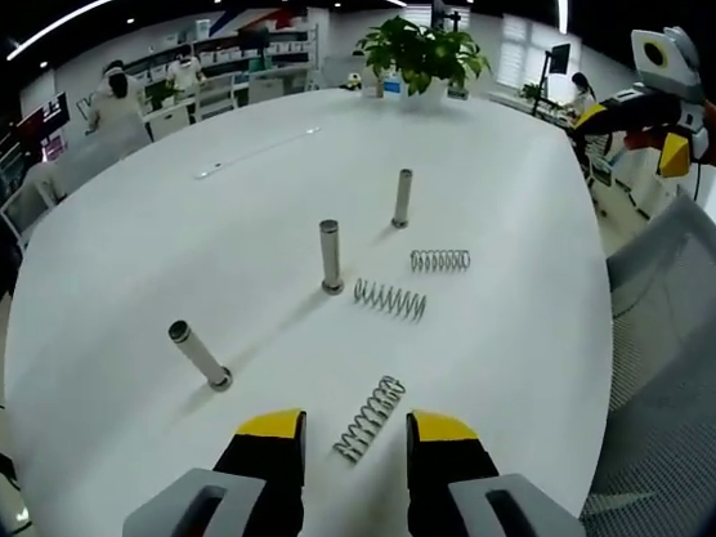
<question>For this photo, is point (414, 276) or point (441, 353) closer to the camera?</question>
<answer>point (441, 353)</answer>
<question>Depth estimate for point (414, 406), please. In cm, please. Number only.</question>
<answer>14.1</answer>
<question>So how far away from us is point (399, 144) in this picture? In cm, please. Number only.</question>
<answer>46.2</answer>
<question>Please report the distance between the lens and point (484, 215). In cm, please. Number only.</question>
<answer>29.3</answer>
